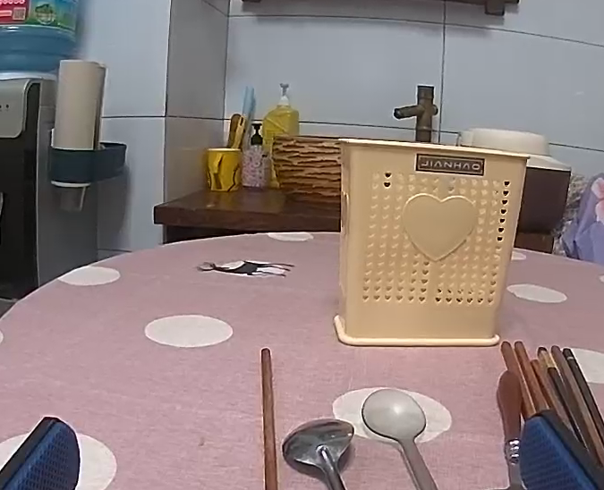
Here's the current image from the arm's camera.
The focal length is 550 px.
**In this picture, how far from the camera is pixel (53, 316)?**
43.9cm

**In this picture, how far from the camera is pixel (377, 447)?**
27.7cm

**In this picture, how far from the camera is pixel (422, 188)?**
39.0cm

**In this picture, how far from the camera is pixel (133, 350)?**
38.3cm

